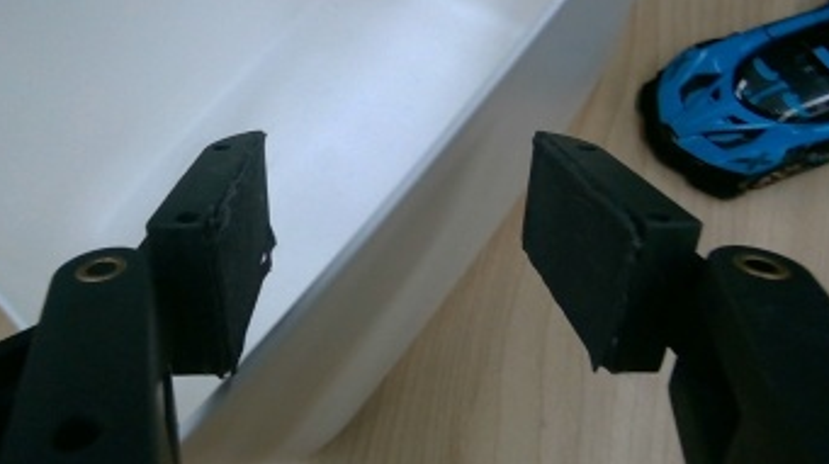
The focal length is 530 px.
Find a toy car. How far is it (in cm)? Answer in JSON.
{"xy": [762, 105], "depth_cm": 21.7}
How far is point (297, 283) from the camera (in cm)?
22.6
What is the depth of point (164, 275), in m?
0.077
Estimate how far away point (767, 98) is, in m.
0.218
